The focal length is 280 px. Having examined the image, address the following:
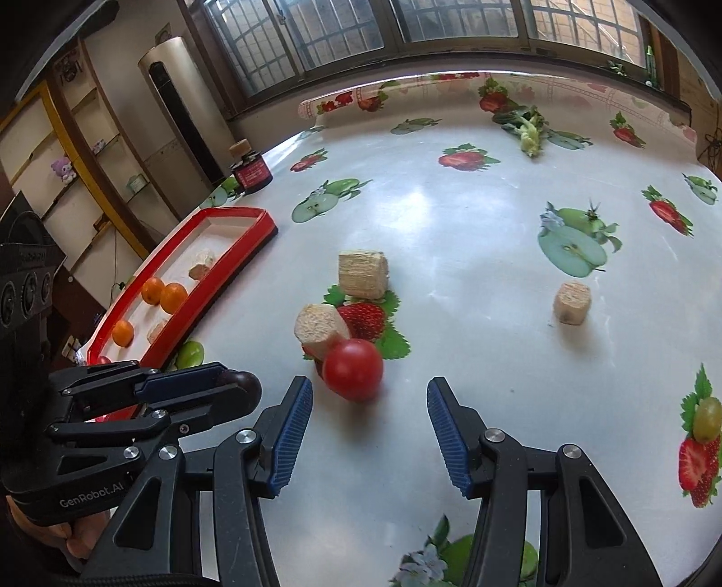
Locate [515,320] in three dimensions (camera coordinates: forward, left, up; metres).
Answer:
(0.152, -0.089, -0.006)

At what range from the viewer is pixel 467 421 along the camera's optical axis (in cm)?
8.5

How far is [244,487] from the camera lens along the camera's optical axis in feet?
0.18

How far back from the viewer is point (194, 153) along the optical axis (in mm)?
1434

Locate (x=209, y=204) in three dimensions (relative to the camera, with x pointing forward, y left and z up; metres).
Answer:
(0.421, 0.291, 0.195)

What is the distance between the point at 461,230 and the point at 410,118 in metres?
0.39

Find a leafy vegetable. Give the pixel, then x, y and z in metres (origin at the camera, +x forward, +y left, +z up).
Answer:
(525, 126), at (0.276, -0.219, 0.256)

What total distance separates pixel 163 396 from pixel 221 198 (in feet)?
1.40

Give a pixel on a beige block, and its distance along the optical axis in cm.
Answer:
[318, 325], 15.4 cm

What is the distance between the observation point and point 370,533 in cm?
10.5

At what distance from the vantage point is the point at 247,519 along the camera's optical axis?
0.04 m

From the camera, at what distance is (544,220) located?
0.19m

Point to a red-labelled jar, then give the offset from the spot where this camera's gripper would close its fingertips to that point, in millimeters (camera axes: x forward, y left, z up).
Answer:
(251, 171), offset (258, 194, 265)

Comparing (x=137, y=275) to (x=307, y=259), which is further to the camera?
(x=137, y=275)

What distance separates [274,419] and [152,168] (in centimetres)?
236.2

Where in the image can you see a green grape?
(706, 418)

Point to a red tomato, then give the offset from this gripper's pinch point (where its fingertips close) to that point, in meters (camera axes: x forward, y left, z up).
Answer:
(353, 370), offset (0.006, 0.008, 0.007)

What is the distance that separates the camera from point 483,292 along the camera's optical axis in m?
0.17

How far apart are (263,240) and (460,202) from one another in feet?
0.67

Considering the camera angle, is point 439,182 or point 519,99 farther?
point 519,99

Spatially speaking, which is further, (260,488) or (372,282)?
(372,282)

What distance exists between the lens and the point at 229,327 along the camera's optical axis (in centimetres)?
22.1
